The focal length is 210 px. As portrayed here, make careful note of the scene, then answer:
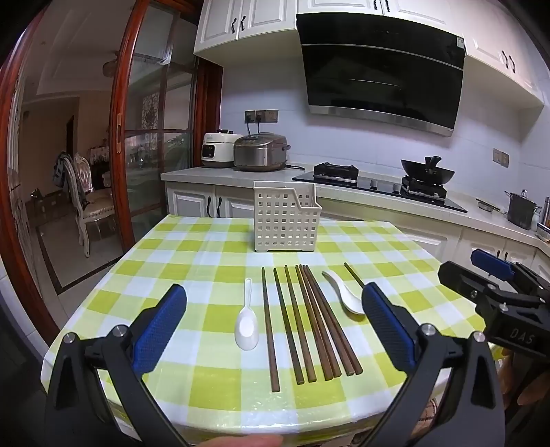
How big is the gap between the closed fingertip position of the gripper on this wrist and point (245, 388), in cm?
15.4

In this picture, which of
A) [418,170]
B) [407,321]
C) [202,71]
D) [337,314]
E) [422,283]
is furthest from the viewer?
[202,71]

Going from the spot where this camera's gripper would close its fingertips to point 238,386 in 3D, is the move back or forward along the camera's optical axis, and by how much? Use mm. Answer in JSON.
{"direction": "forward", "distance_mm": 51}

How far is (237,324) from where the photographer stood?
264mm

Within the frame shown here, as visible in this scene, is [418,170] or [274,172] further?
[274,172]

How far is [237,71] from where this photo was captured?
50.46 inches

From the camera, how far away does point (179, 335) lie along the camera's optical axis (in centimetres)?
24.0

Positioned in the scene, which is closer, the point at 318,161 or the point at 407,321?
the point at 407,321

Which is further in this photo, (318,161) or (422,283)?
(318,161)

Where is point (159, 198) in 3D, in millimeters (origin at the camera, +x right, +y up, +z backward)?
(-784, 193, -1295)

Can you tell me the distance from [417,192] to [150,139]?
4.989 ft

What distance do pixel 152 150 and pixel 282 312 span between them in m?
1.304

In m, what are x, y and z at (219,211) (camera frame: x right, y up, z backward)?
(-0.267, 0.073, -1.019)

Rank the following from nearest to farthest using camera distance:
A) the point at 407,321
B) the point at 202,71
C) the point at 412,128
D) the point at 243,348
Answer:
the point at 407,321
the point at 243,348
the point at 412,128
the point at 202,71

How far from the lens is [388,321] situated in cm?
7.7

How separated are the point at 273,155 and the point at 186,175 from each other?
47.2 cm

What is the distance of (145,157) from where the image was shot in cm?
109.3

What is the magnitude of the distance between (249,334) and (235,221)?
0.437 metres

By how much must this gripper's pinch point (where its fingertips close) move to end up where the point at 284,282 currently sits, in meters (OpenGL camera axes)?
(0.019, -0.066, -0.243)

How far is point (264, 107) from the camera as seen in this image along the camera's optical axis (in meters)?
1.313

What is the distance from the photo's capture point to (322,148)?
1.269m

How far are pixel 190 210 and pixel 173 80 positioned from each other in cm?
94.6

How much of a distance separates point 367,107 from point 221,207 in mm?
968

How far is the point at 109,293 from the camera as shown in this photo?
0.285 m

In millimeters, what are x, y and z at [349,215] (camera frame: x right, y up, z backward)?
(285, 41, -775)

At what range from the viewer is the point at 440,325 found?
246 mm

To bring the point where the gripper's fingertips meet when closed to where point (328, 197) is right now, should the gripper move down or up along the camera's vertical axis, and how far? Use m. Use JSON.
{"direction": "up", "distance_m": 0.142}
